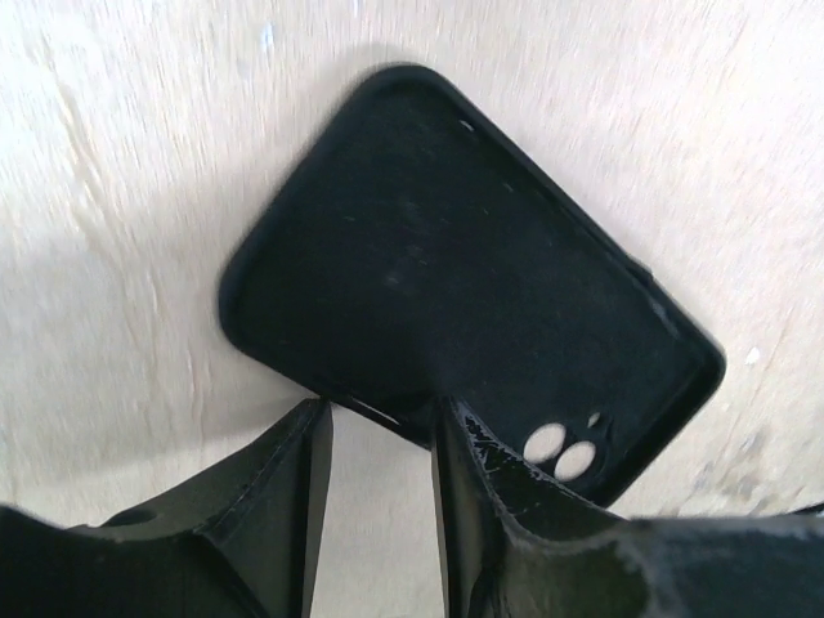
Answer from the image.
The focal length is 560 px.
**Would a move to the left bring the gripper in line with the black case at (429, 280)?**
no

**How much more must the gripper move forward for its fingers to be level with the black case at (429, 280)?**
Around 0.8 in forward.

